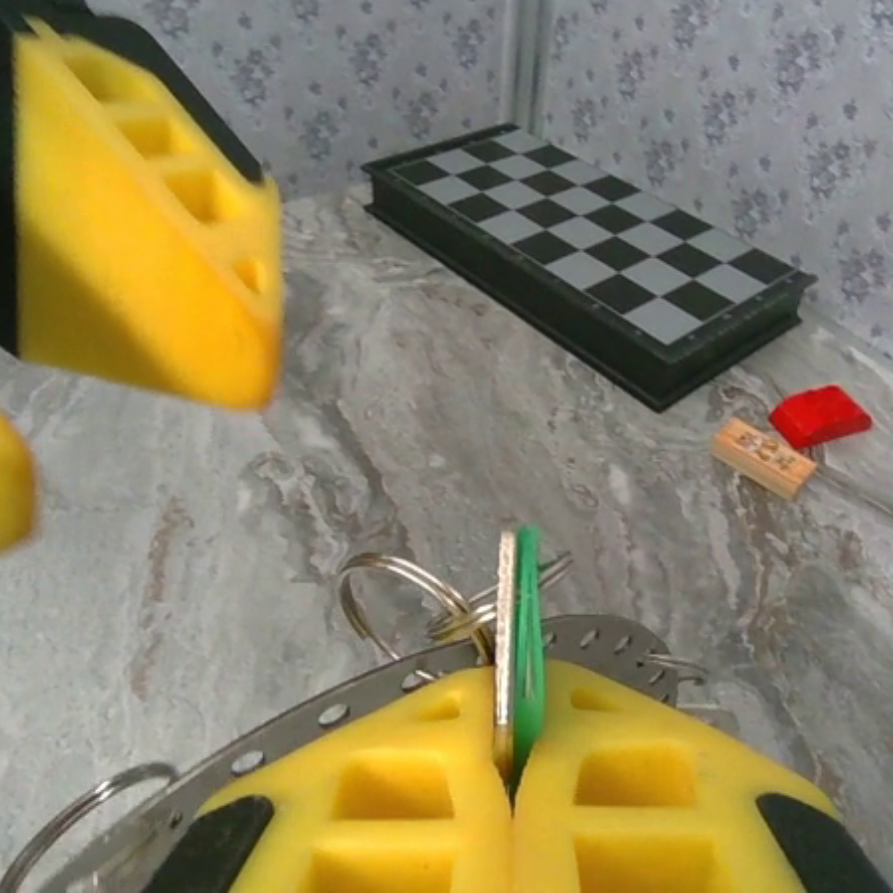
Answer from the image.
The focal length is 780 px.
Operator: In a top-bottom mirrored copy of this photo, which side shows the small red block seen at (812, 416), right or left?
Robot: right
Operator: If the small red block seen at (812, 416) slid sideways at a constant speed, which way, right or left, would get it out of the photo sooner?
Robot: right
